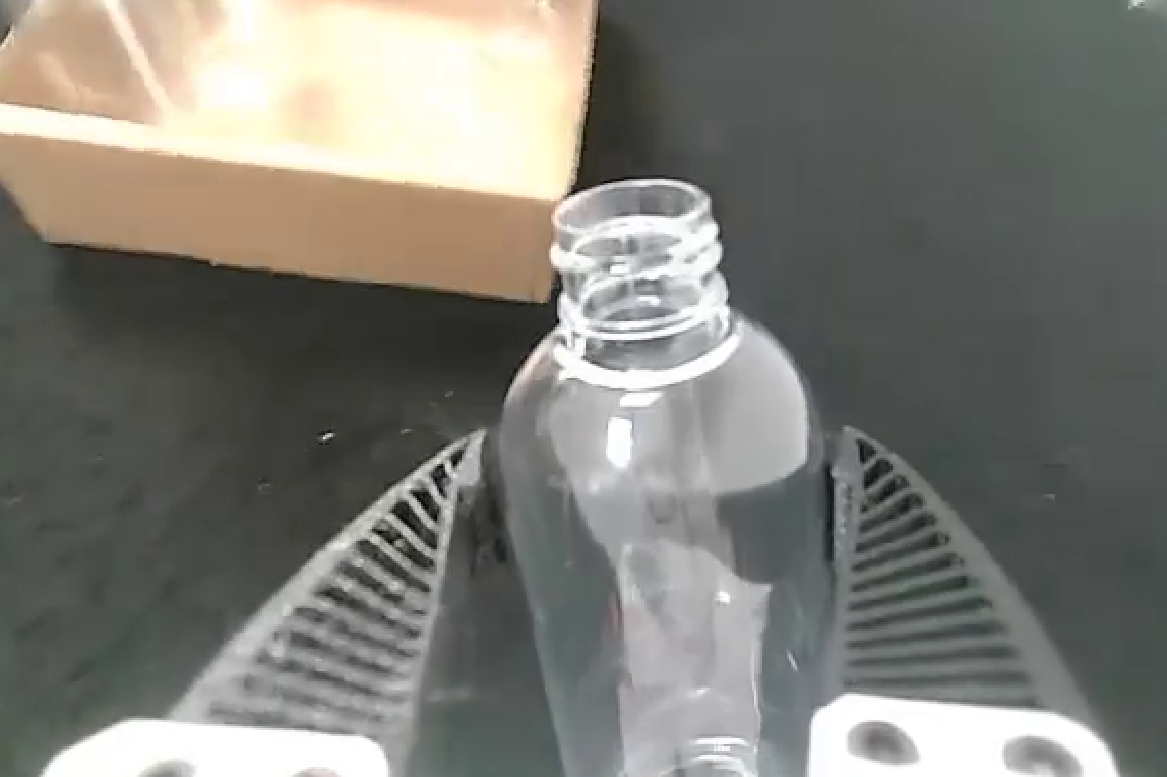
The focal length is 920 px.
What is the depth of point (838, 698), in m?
0.077
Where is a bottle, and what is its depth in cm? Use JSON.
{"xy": [665, 493], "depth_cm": 10.8}
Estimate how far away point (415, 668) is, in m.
0.089
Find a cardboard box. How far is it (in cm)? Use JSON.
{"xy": [413, 121], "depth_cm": 30.8}
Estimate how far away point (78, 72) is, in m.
0.268
